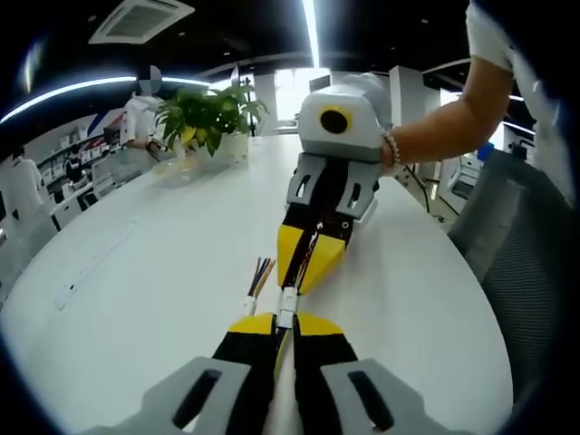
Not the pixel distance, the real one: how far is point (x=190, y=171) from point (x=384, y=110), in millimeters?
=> 598mm
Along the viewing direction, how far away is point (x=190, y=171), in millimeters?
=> 562mm
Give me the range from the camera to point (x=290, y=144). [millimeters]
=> 1008mm
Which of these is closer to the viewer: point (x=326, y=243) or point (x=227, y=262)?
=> point (x=326, y=243)
